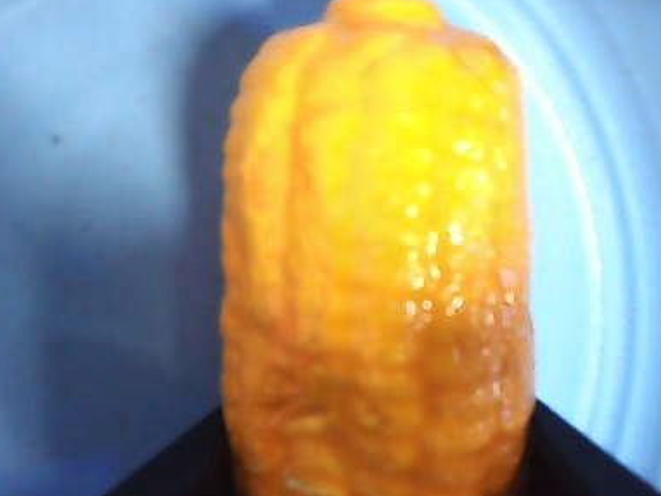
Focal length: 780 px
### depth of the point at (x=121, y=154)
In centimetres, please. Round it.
14 centimetres

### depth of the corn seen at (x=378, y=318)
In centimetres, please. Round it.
10 centimetres

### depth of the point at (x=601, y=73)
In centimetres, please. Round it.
18 centimetres

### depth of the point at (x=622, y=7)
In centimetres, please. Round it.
17 centimetres

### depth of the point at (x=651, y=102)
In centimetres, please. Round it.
18 centimetres

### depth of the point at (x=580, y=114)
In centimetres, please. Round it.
18 centimetres

